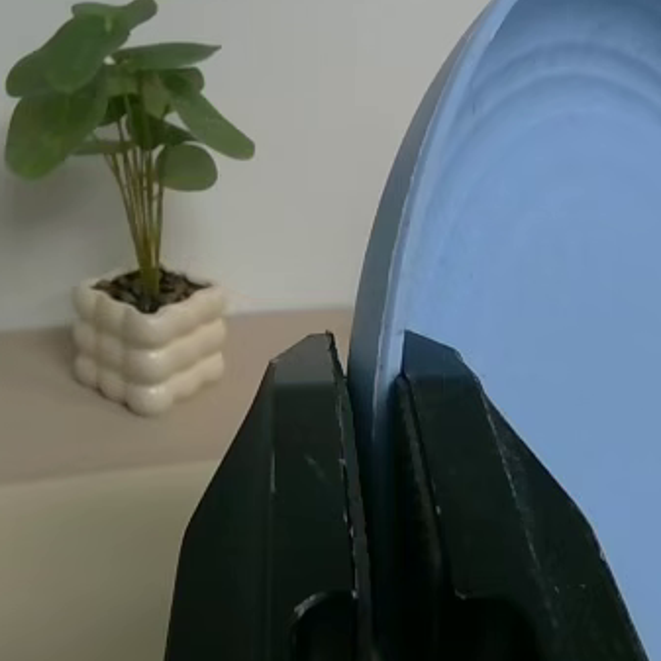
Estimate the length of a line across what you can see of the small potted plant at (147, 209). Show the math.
Physical size ~ 26.9 cm
Edges: (82, 5), (204, 384)
Apparent size = sqrt((204 - 82)**2 + (384 - 5)**2) = 398 px
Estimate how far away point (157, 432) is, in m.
0.520
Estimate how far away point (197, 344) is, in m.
0.553
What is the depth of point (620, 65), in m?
0.159
